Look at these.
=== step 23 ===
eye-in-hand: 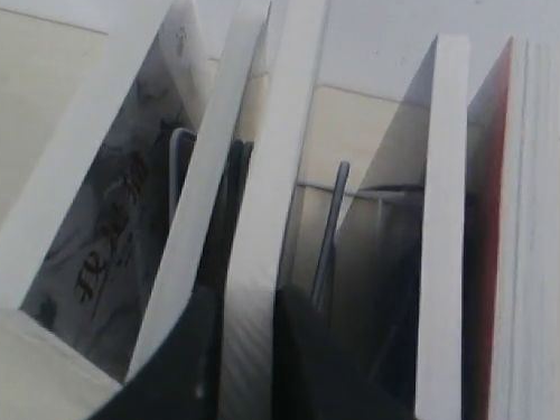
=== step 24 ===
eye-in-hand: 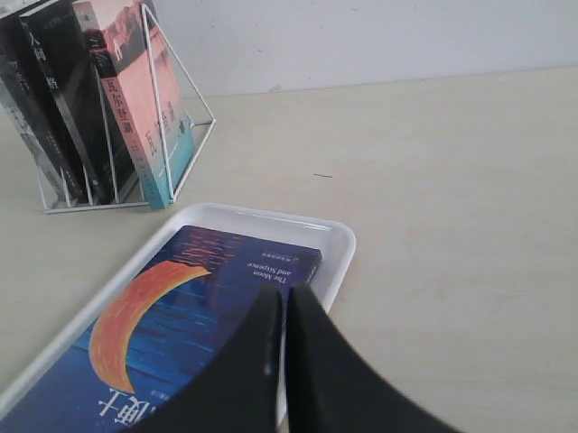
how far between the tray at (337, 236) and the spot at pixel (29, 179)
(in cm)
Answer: 44.6 cm
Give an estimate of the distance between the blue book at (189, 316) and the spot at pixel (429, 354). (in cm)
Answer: 17.3 cm
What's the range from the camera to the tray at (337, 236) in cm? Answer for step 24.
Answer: 39.3 cm
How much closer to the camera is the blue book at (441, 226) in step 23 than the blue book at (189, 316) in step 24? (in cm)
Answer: 17.7 cm
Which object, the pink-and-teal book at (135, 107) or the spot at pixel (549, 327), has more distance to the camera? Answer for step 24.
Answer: the pink-and-teal book at (135, 107)
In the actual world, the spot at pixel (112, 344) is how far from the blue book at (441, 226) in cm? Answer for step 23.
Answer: 13.3 cm
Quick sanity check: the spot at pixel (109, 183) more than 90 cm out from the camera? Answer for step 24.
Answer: no
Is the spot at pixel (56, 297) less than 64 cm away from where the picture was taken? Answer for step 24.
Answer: yes
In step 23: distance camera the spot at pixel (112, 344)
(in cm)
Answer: 21.7 cm
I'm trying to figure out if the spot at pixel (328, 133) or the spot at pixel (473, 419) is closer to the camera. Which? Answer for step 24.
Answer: the spot at pixel (473, 419)
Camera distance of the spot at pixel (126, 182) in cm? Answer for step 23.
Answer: 19.8 cm
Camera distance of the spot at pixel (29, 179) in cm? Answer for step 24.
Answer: 60.2 cm
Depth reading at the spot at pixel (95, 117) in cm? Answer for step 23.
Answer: 18.1 cm
